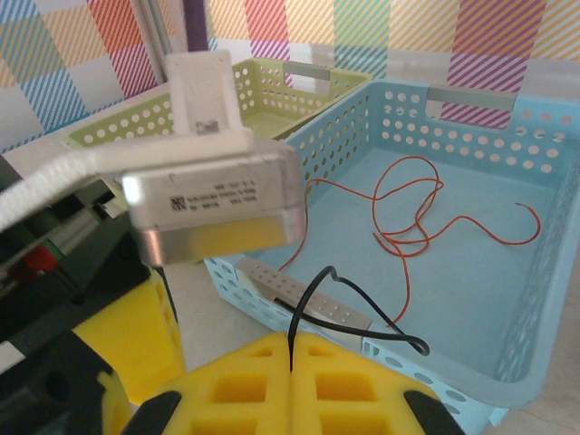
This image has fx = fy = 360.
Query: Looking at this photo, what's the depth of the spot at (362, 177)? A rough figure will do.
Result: roughly 39 centimetres
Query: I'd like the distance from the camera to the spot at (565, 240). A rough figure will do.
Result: roughly 18 centimetres
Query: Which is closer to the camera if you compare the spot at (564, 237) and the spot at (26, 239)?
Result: the spot at (26, 239)
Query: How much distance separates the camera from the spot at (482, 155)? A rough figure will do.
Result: roughly 36 centimetres
